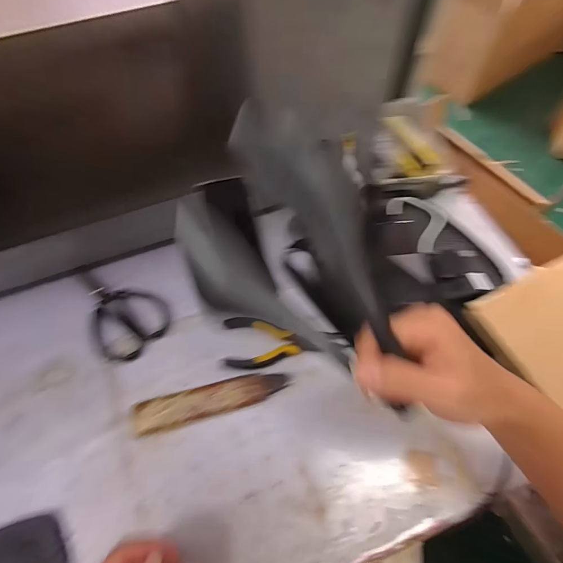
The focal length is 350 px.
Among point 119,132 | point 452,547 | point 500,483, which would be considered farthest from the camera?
point 452,547

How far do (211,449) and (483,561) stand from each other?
107.3 centimetres

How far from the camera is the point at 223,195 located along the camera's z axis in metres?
0.47

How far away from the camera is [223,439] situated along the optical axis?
38.6 cm

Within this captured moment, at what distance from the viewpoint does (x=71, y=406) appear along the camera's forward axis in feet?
1.38

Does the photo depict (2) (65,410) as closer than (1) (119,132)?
Yes

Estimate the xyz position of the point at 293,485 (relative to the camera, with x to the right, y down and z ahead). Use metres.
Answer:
(0.014, 0.226, 0.367)

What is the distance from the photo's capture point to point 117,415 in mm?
413

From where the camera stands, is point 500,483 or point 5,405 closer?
point 500,483

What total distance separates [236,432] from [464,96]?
6.928 ft

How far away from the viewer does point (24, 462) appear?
39.1 centimetres

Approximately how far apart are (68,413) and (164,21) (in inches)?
27.96

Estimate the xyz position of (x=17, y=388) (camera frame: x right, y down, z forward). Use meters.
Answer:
(-0.334, 0.137, 0.433)

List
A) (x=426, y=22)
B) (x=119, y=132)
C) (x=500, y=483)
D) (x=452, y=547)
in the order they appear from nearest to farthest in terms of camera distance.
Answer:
1. (x=500, y=483)
2. (x=426, y=22)
3. (x=119, y=132)
4. (x=452, y=547)

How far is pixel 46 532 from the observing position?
0.35 metres

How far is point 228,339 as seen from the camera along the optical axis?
0.45 m

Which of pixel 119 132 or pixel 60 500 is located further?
pixel 119 132

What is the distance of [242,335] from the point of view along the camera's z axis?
45.6cm

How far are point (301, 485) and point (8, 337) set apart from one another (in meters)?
0.42

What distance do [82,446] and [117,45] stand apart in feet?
2.09

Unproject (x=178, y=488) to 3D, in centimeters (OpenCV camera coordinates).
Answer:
(-11.4, 23.1, 37.0)

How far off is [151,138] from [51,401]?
1.793ft

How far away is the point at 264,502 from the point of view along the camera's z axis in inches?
14.09
